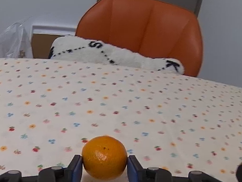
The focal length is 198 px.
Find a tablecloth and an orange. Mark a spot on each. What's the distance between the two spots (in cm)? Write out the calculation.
Tablecloth: pixel (81, 106), depth ≈ 27.7 cm
Orange: pixel (104, 157), depth ≈ 14.6 cm
Difference in the image plane ≈ 5.5 cm
Depth difference = 27.7 − 14.6 = 13.1 cm
Total distance = √(difference in the image plane² + depth difference²) = √(5.5² + 13.1²) = 14.2 cm
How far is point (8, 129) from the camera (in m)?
0.213
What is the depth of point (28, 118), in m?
0.236
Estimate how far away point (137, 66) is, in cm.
64.7
